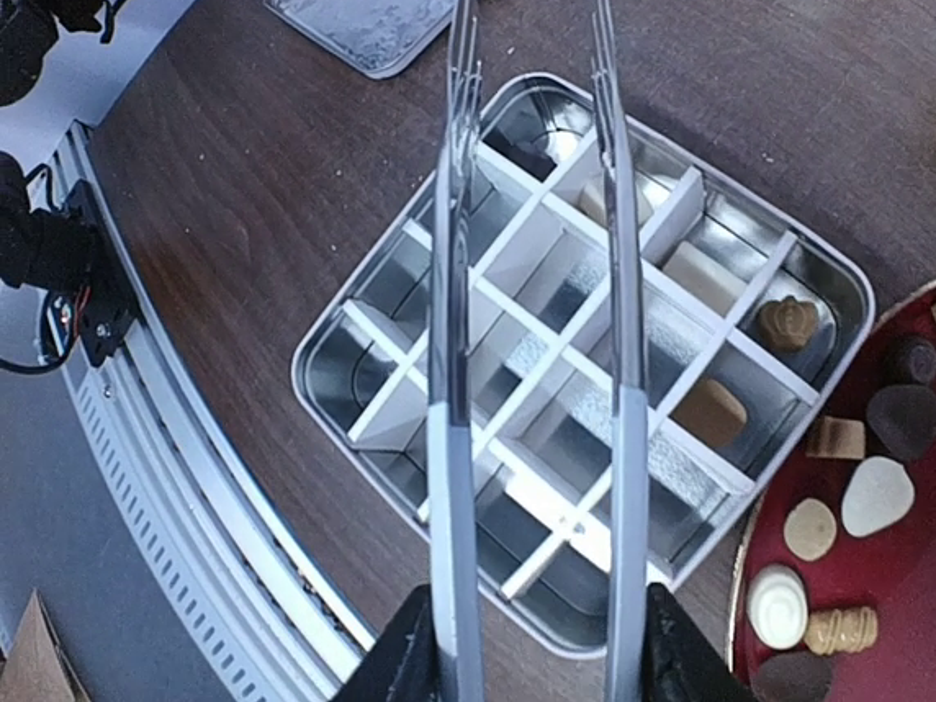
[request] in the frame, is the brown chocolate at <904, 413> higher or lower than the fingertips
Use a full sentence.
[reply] In the frame, the brown chocolate at <904, 413> appears higher than the fingertips.
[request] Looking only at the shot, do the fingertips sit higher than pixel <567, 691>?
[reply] Yep.
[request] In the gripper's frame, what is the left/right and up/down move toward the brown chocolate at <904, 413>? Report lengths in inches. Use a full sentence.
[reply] To center the brown chocolate at <904, 413> on the tool axis, the gripper moves 6.0 in to the right and 1.2 in down.
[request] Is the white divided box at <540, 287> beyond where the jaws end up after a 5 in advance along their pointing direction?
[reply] Yep
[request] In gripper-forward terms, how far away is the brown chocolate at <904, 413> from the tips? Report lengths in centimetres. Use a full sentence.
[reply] The axial distance from the jaws to the brown chocolate at <904, 413> is 9.8 cm.
